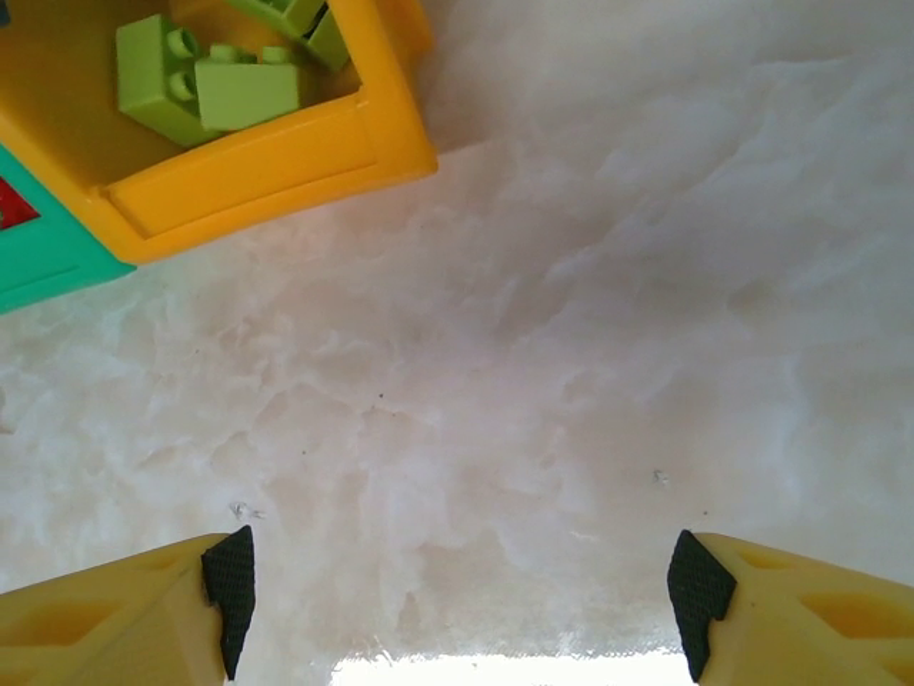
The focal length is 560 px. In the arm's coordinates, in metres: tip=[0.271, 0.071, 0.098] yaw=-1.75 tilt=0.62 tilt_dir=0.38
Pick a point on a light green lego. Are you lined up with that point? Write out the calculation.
Light green lego: pixel (243, 93)
Going straight down, the gripper lands at: (560, 478)
Gap right in the picture ≈ -0.088 m
Gap up in the picture ≈ 0.121 m
Picture right, in the arm's axes = (cos(yaw), sin(yaw)) = (cos(-1.75), sin(-1.75)) = (-0.178, -0.984)
Picture up, in the arm's axes = (-sin(yaw), cos(yaw)) = (0.984, -0.178)
Move = gap right * picture right + gap up * picture up = -0.088 * (-0.178, -0.984) + 0.121 * (0.984, -0.178) = (0.135, 0.065) m
Target = tip + move = (0.271, 0.071) + (0.135, 0.065) = (0.406, 0.136) m
Distance to move = sqrt(0.135^2 + 0.065^2) = 0.150 m
Lined up (within 0.02 m)? 0.150 >= 0.02, so no
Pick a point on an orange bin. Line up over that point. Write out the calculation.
Orange bin: pixel (153, 199)
Going straight down, the gripper lands at: (560, 478)
Gap right in the picture ≈ -0.118 m
Gap up in the picture ≈ 0.088 m
Picture right, in the arm's axes = (cos(yaw), sin(yaw)) = (cos(-1.75), sin(-1.75)) = (-0.178, -0.984)
Picture up, in the arm's axes = (-sin(yaw), cos(yaw)) = (0.984, -0.178)
Move = gap right * picture right + gap up * picture up = -0.118 * (-0.178, -0.984) + 0.088 * (0.984, -0.178) = (0.108, 0.100) m
Target = tip + move = (0.271, 0.071) + (0.108, 0.100) = (0.379, 0.171) m
Distance to move = sqrt(0.108^2 + 0.100^2) = 0.147 m
Lined up before the move (within 0.02 m)? 0.147 >= 0.02, so no
